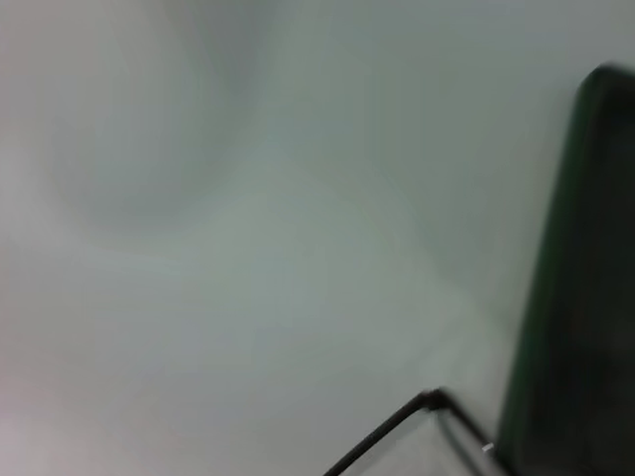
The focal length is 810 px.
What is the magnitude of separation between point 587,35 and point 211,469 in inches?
8.37

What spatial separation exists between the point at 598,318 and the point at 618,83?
9.0 centimetres

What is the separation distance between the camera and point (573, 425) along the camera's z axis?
0.907 ft

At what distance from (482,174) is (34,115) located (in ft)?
0.517

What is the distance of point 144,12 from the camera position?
293 millimetres

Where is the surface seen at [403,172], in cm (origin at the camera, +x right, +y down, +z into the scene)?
(3.1, -2.4, 29.2)

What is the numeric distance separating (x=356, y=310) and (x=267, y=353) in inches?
1.32

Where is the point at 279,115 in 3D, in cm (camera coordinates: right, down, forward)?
(-1.3, -4.4, 29.2)

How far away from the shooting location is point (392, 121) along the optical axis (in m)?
0.296

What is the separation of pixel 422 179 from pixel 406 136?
1.7cm

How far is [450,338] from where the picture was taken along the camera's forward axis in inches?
11.06

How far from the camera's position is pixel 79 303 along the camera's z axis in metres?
0.271

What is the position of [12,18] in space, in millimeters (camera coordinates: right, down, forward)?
(-104, -76, 288)

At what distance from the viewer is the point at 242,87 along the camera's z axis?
0.960 feet

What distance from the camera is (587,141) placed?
0.298m

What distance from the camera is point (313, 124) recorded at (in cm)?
29.3

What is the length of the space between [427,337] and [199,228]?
0.087 metres

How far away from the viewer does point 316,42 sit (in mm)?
299
